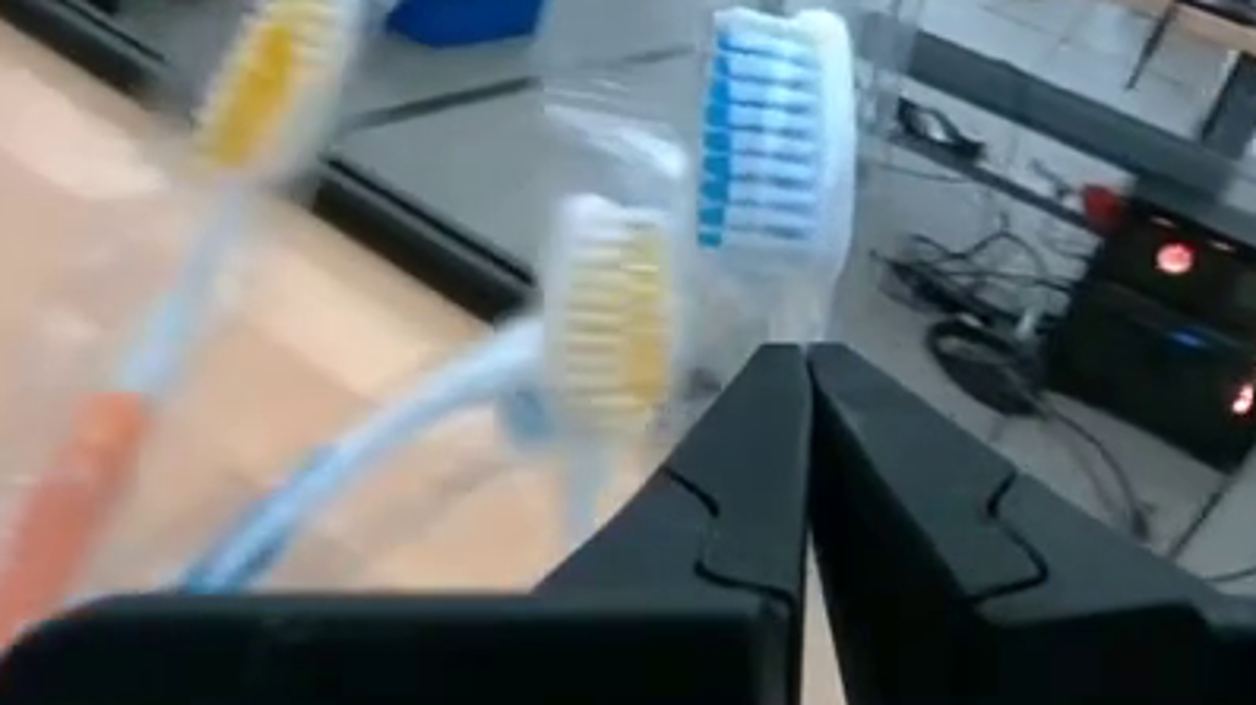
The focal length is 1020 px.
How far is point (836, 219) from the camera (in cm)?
12.2
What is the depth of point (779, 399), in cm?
8.8
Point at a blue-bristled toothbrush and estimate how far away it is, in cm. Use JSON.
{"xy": [776, 181], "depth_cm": 12.0}
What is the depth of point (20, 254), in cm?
33.5
